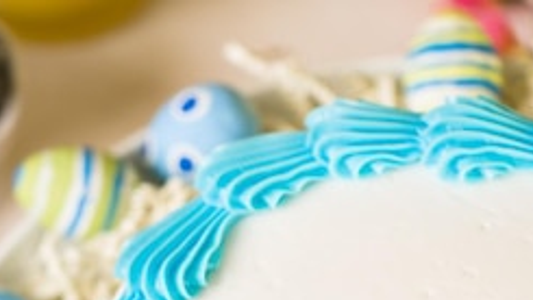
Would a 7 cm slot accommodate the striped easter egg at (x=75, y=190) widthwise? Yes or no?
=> yes
